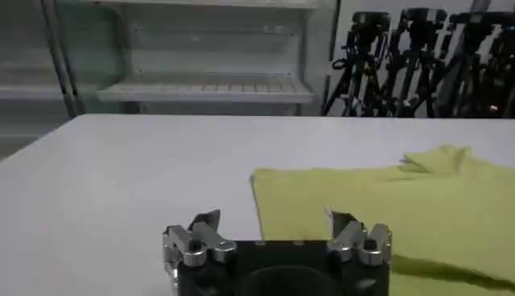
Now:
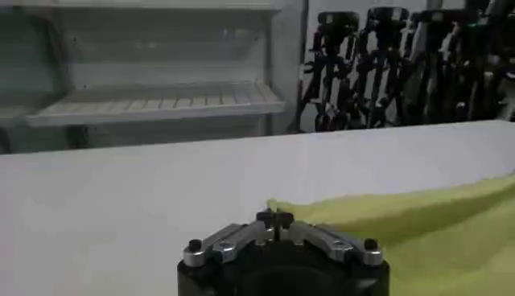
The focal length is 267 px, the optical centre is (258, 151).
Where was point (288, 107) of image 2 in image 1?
[316, 99]
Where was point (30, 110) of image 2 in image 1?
[99, 87]
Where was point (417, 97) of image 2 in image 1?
[449, 99]
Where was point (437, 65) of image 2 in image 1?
[473, 68]
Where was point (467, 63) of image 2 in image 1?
[508, 66]
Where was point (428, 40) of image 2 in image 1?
[464, 42]
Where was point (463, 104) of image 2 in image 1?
[497, 108]
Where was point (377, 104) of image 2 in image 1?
[406, 104]
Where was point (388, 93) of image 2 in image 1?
[418, 93]
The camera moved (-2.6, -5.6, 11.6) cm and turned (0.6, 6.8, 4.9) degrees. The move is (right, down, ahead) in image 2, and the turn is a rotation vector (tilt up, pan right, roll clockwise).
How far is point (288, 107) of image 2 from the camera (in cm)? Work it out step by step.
Match in image 1: (316, 99)
Lens distortion: small
With the camera's turn undone = (316, 99) rotated by (-0.6, -6.8, -4.9) degrees = (279, 99)
Parallax in x = 279 - 288 = -9 px, too small to triangulate
Depth by eye ≈ 102.4 cm
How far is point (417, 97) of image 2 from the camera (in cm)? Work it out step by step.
Match in image 1: (449, 99)
Lens distortion: small
With the camera's turn undone = (449, 99) rotated by (-0.6, -6.8, -4.9) degrees = (400, 92)
Parallax in x = 400 - 417 = -17 px
Pixels from centre = 400 - 258 = 142 px
Depth = (focal length * move right - pixels from centre * move ahead) / parallax = (267 * (-2.6) - 142 * 11.6) / (-17) = (-694.2 - 1647.2) / (-17) = -2341.4 / (-17) = 137.7 cm
